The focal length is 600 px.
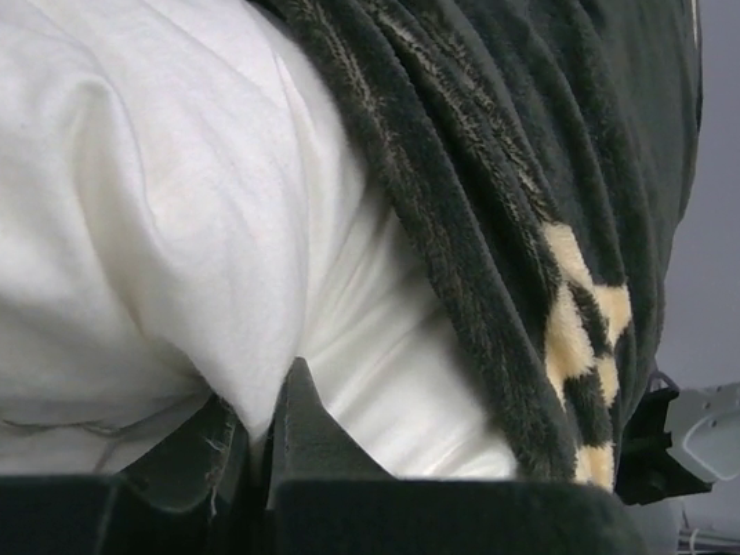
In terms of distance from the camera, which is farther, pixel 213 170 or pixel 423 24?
pixel 423 24

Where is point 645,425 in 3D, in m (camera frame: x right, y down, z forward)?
(0.238, 0.130, 0.546)

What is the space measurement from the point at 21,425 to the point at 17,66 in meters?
0.071

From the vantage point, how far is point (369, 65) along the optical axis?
143 mm

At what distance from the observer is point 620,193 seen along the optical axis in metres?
0.209

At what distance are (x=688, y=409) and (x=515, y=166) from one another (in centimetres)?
44.7

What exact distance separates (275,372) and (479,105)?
0.089m

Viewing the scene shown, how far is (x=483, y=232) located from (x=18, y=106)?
0.366 ft

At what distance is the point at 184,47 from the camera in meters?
0.116

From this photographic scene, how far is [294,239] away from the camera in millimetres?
117

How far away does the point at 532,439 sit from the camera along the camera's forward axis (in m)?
0.155

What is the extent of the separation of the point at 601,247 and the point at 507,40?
0.068 metres

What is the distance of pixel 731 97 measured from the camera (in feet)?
2.369

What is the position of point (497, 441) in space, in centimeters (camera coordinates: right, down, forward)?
(3.2, 4.2, 15.7)

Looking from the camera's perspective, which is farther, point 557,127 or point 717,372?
point 717,372

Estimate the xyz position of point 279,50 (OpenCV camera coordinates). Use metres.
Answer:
(-0.021, -0.052, 0.136)

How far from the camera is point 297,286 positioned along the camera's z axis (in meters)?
0.117

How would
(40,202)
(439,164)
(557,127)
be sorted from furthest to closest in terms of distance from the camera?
(557,127), (439,164), (40,202)

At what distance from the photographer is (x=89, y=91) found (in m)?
0.098

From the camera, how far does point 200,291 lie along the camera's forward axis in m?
0.100

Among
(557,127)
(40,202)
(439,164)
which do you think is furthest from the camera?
(557,127)

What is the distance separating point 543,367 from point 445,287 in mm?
33

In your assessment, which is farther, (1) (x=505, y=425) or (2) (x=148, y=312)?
(1) (x=505, y=425)
